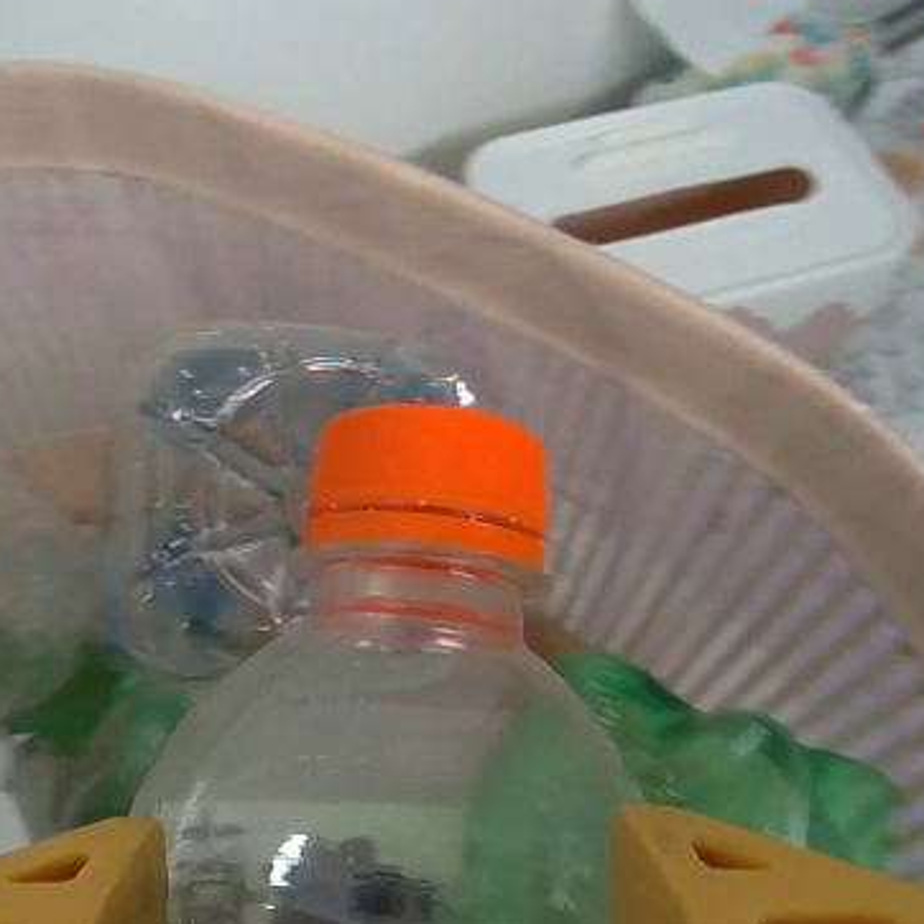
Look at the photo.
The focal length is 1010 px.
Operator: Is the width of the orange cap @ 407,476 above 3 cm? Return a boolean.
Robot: false
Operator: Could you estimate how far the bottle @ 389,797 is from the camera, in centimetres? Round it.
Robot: around 9 cm
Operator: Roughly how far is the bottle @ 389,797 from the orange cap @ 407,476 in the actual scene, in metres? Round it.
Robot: around 0.04 m
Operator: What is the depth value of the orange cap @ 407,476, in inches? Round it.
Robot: around 4 in
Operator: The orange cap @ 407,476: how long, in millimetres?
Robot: around 27 mm
